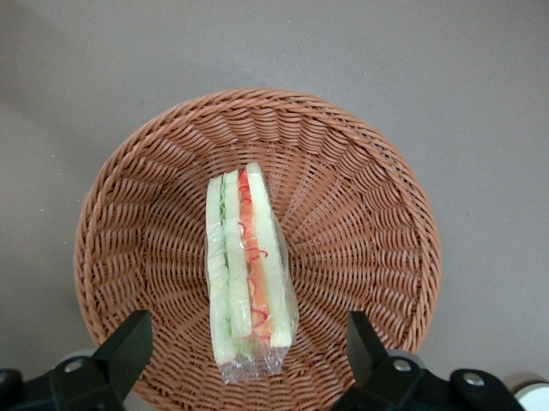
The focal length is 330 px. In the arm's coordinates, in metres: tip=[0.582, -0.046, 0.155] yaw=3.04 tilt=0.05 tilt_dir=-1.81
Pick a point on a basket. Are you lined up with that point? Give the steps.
Basket: at (360, 257)
Going straight down, the gripper lands at: (256, 286)
Error right in the image: about 0.091 m
Error up in the image: about -0.008 m, ignoring height (the point only appears above the landing spot because of the viewpoint)
Image right, in the arm's axes = (cos(yaw), sin(yaw)) = (cos(3.04), sin(3.04)) = (-0.995, 0.101)
Image up, in the arm's axes = (-sin(yaw), cos(yaw)) = (-0.101, -0.995)
Move = error right * image right + error up * image up = 0.091 * (-0.995, 0.101) + (-0.008) * (-0.101, -0.995) = (-0.090, 0.017) m
Target = tip + move = (0.582, -0.046) + (-0.090, 0.017) = (0.492, -0.029) m
Length of the move = sqrt((-0.090)^2 + 0.017^2) = 0.092 m
Lined up (within 0.02 m)? 0.092 >= 0.02, so no
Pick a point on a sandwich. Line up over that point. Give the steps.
Sandwich: at (244, 272)
Going straight down, the gripper lands at: (256, 286)
Error right in the image: about -0.007 m
Error up in the image: about 0.007 m
Image right, in the arm's axes = (cos(yaw), sin(yaw)) = (cos(3.04), sin(3.04)) = (-0.995, 0.101)
Image up, in the arm's axes = (-sin(yaw), cos(yaw)) = (-0.101, -0.995)
Move = error right * image right + error up * image up = -0.007 * (-0.995, 0.101) + 0.007 * (-0.101, -0.995) = (0.006, -0.008) m
Target = tip + move = (0.582, -0.046) + (0.006, -0.008) = (0.588, -0.054) m
Length of the move = sqrt(0.006^2 + (-0.008)^2) = 0.010 m
Lined up already (within 0.02 m)? 0.010 < 0.02, so yes
